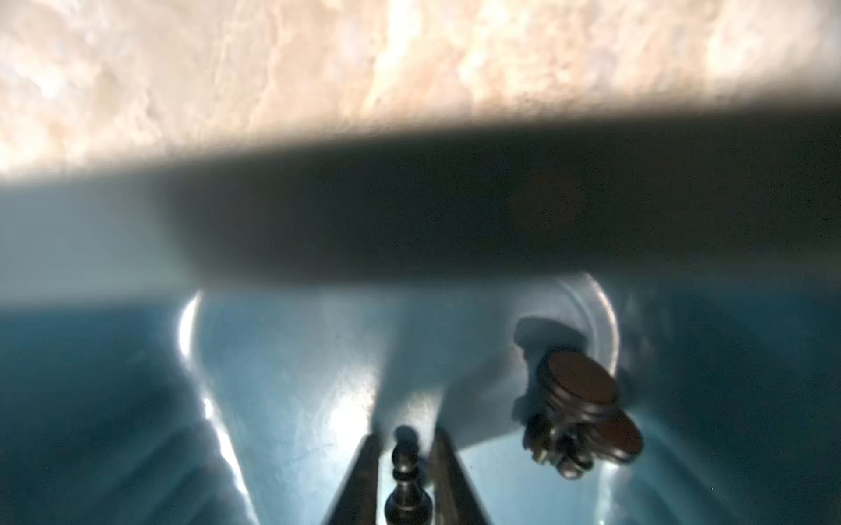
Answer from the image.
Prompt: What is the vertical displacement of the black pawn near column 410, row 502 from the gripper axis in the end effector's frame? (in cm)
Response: Down: 0.7 centimeters.

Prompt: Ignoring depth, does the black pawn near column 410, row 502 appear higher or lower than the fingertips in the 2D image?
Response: Lower.

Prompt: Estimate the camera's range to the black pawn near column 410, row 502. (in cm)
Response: 8.9 centimeters.

